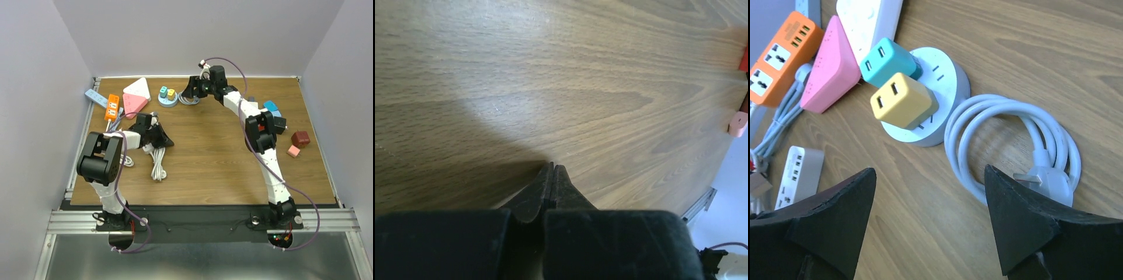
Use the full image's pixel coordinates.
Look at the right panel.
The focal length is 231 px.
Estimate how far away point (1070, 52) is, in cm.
18.3
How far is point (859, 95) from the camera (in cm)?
32.7
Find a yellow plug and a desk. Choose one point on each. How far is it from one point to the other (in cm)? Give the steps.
Yellow plug: at (902, 100), depth ≈ 18.0 cm
Desk: at (1053, 46), depth ≈ 19.1 cm
Difference across the image ≈ 13.3 cm
Depth difference = 19.1 − 18.0 = 1.1 cm
Total distance = √(difference across the image² + depth difference²) = √(13.3² + 1.1²) = 13.3 cm
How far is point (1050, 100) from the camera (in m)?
0.185
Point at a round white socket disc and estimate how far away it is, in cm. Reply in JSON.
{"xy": [949, 75], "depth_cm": 21.0}
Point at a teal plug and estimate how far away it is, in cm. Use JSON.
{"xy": [885, 61], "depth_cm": 19.5}
